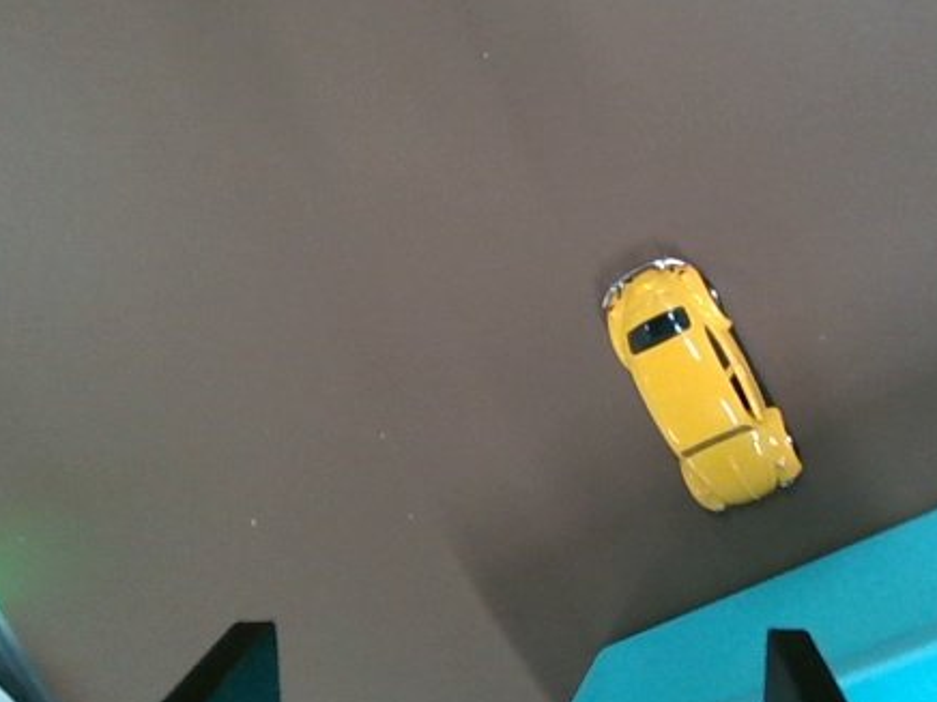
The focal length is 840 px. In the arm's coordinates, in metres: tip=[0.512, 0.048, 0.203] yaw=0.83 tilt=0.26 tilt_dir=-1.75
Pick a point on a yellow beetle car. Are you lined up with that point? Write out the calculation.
Yellow beetle car: at (671, 333)
Going straight down, the gripper lands at: (649, 383)
Gap right in the image: about 0.008 m
Gap up in the image: about 0.019 m
Image right, in the arm's axes = (cos(yaw), sin(yaw)) = (cos(0.83), sin(0.83)) = (0.675, 0.738)
Image up, in the arm's axes = (-sin(yaw), cos(yaw)) = (-0.738, 0.675)
Move = gap right * image right + gap up * image up = 0.008 * (0.675, 0.738) + 0.019 * (-0.738, 0.675) = (-0.009, 0.019) m
New position = tip + move = (0.512, 0.048) + (-0.009, 0.019) = (0.503, 0.067) m
Length of the move = sqrt((-0.009)^2 + 0.019^2) = 0.021 m
Lined up (within 0.02 m)? 0.021 >= 0.02, so no
